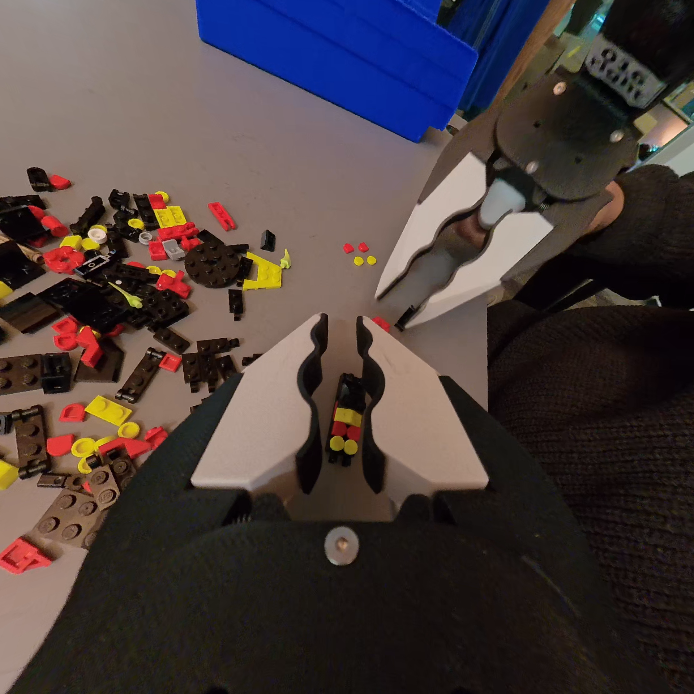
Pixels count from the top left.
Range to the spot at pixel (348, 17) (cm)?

Around 27.7 centimetres

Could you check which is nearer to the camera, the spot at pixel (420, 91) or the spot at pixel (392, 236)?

The spot at pixel (392, 236)

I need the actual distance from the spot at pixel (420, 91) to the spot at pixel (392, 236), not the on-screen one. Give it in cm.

Around 19.7 centimetres

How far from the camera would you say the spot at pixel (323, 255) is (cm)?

Around 23.3 centimetres

